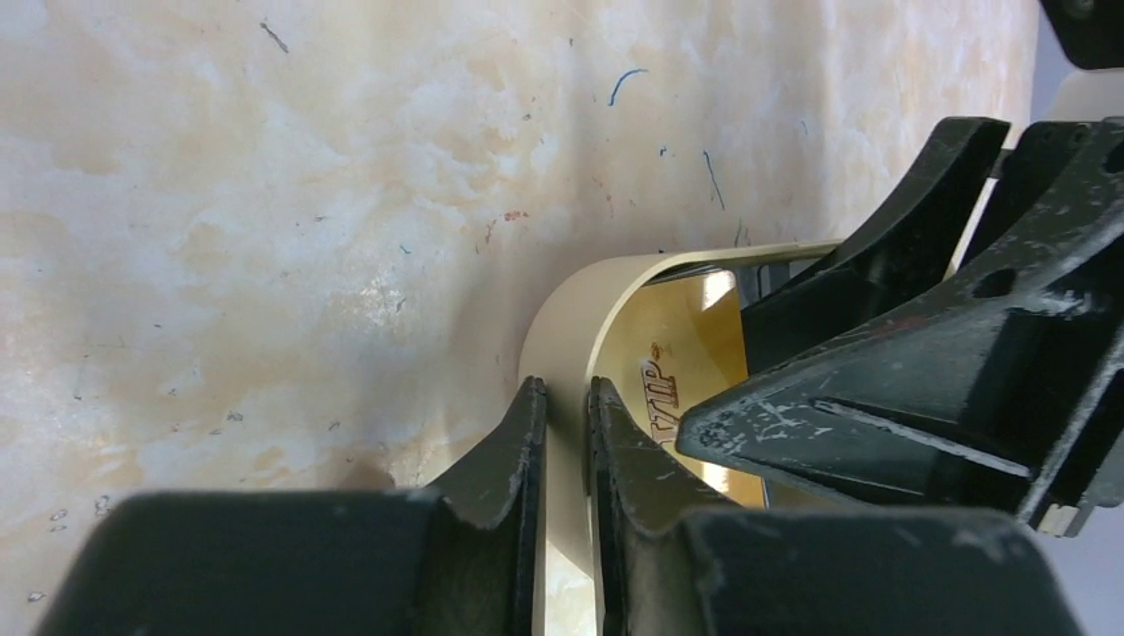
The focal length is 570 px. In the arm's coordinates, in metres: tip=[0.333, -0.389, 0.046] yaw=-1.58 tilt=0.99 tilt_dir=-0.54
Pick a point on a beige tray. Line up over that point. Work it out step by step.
Beige tray: at (585, 298)
Spot straight below the gripper: (571, 392)
Gap right in the image ~ 0.006 m
Gap up in the image ~ 0.024 m
Image right, in the arm's axes = (cos(yaw), sin(yaw)) = (cos(-1.58), sin(-1.58)) = (-0.009, -1.000)
Image up, in the arm's axes = (-sin(yaw), cos(yaw)) = (1.000, -0.009)
Move = gap right * image right + gap up * image up = 0.006 * (-0.009, -1.000) + 0.024 * (1.000, -0.009) = (0.024, -0.006) m
New position = tip + move = (0.333, -0.389) + (0.024, -0.006) = (0.357, -0.395) m
Length of the move = sqrt(0.024**2 + (-0.006)**2) = 0.025 m
Lined up before the move (within 0.02 m)? 0.025 >= 0.02, so no
